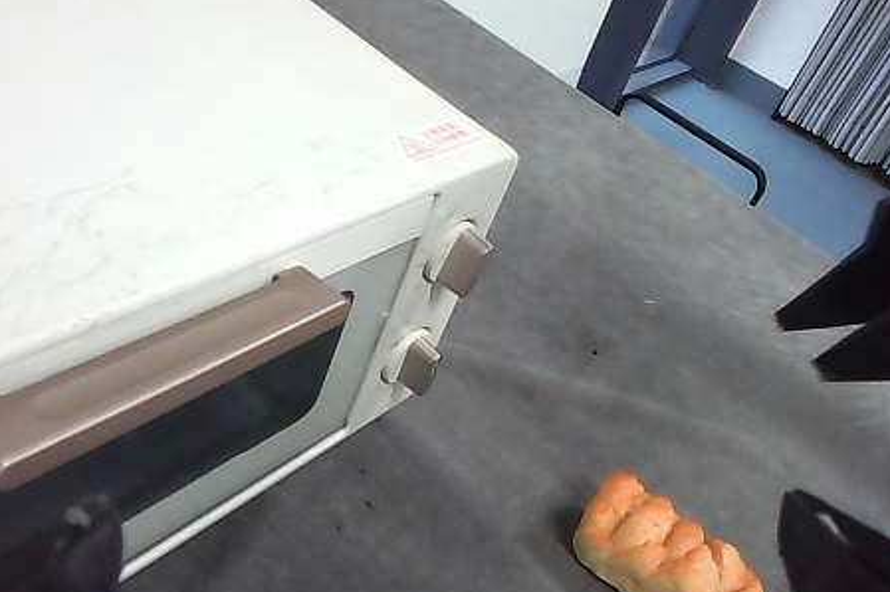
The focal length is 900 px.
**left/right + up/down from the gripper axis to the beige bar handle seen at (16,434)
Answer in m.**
Left by 0.119 m / down by 0.047 m

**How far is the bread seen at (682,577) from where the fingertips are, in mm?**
Approx. 403 mm

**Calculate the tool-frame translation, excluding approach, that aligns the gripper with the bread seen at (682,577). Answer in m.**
Right by 0.123 m / down by 0.238 m

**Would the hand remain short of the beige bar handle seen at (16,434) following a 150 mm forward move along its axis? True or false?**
False

